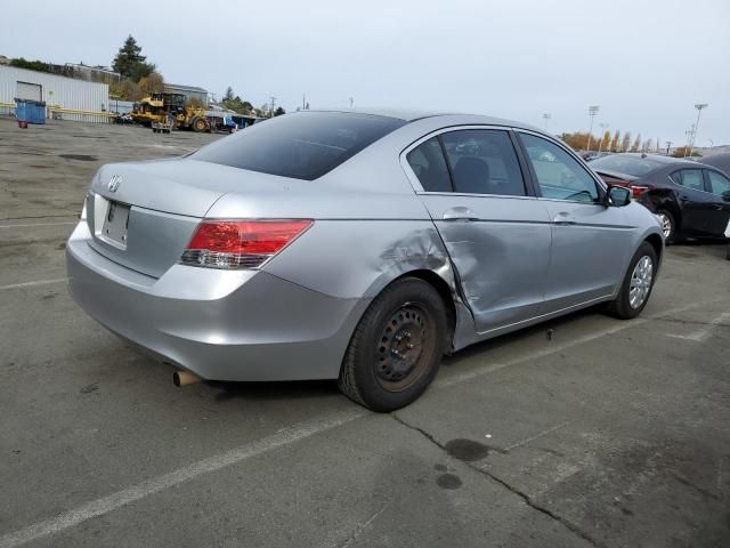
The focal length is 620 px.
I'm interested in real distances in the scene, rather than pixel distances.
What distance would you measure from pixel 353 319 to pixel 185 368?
82cm

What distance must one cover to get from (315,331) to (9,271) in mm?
4293

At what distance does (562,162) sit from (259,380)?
2.97 m

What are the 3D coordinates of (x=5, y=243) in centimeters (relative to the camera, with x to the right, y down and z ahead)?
(-404, -34, 699)

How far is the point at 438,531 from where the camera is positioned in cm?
250

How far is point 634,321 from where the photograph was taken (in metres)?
5.70

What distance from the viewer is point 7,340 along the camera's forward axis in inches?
164

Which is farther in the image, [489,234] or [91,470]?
[489,234]

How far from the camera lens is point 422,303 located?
342 centimetres

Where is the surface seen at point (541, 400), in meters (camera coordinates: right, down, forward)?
(1.08, 0.77, 3.82)

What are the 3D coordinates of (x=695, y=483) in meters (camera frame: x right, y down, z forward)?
(1.58, 1.00, 2.99)

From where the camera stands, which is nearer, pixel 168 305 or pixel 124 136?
pixel 168 305

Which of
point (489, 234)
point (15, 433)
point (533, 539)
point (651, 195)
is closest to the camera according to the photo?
point (533, 539)

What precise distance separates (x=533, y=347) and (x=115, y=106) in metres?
66.5

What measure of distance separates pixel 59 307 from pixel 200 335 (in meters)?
2.74

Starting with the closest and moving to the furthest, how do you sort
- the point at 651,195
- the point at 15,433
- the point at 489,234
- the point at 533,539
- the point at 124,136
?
1. the point at 533,539
2. the point at 15,433
3. the point at 489,234
4. the point at 651,195
5. the point at 124,136

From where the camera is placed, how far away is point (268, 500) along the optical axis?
8.66 ft

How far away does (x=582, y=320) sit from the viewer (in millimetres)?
5566

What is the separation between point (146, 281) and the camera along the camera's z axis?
296cm

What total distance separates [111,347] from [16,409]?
91 centimetres

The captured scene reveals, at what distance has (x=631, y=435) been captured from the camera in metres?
3.44

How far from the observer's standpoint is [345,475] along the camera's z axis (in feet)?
9.37

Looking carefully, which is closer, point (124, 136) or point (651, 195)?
point (651, 195)
